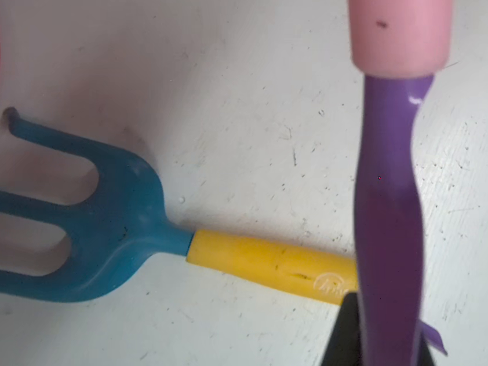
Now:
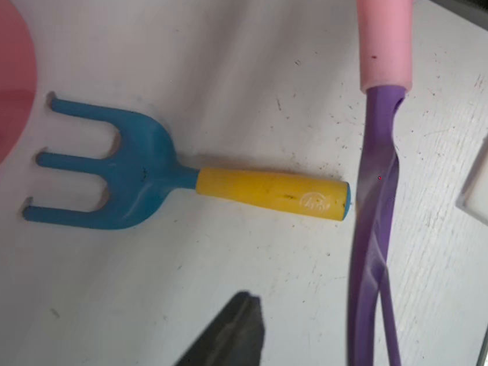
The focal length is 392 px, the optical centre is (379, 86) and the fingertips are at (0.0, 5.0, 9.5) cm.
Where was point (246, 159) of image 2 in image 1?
[247, 222]
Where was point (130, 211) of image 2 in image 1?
[93, 278]
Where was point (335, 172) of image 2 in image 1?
[349, 246]
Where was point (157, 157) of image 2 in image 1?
[142, 209]
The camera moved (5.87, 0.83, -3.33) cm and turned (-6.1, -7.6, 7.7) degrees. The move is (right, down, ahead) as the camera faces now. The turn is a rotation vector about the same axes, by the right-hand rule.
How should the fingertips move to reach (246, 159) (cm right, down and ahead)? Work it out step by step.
Same point in image 1: (247, 222)
Lens distortion: small
With the camera's turn undone = (247, 222) rotated by (6.1, 7.6, -7.7) degrees = (321, 185)
Disparity in x = 321 - 246 = 75 px
Pixels from centre = 321 - 379 = -58 px
Depth = (focal length * move right - pixels from centre * move ahead) / disparity = (392 * 5.87 - (-58) * (-3.33)) / 75 = (2301.04 - 193.14) / 75 = 2107.9 / 75 = 28.1 cm
Right of the camera: about -9.6 cm
Down from the camera: about 5.0 cm
Offset = (right, down, depth) - fingertips = (-9.6, 5.0, 28.1) - (0.0, 5.0, 9.5) = (-9.6, 0.0, 18.6) cm
Is that point where the fingertips would close? no
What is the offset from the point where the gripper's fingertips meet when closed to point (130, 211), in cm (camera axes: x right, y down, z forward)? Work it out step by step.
Same point in image 1: (93, 278)
Lens distortion: small
With the camera's turn undone = (93, 278) rotated by (6.1, 7.6, -7.7) degrees = (198, 245)
Disparity in x = 198 - 130 = 68 px
Pixels from centre = 198 - 379 = -181 px
Depth = (focal length * move right - pixels from centre * move ahead) / disparity = (392 * 5.87 - (-181) * (-3.33)) / 68 = (2301.04 - 602.73) / 68 = 1698.31 / 68 = 25.0 cm
Right of the camera: about -15.9 cm
Down from the camera: about 7.5 cm
Offset = (right, down, depth) - fingertips = (-15.9, 7.5, 25.0) - (0.0, 5.0, 9.5) = (-15.9, 2.5, 15.5) cm
Is that point where the fingertips would close? no
